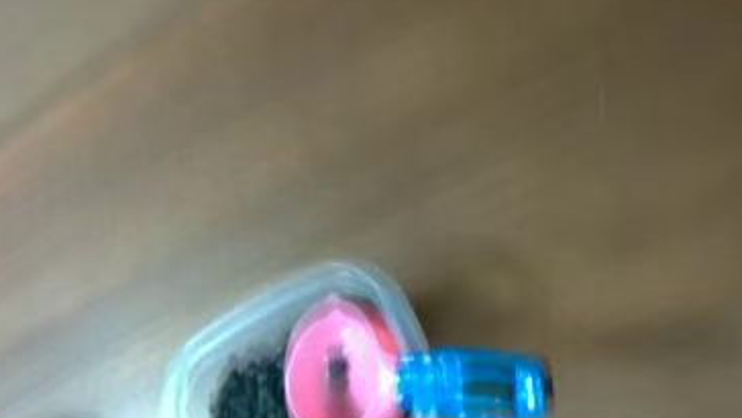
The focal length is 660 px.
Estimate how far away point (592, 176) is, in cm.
38.5
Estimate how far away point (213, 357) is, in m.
0.387
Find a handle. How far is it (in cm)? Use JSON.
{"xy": [484, 386], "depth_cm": 30.9}
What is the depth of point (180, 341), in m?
0.468
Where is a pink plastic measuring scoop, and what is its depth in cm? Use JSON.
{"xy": [343, 353], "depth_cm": 36.0}
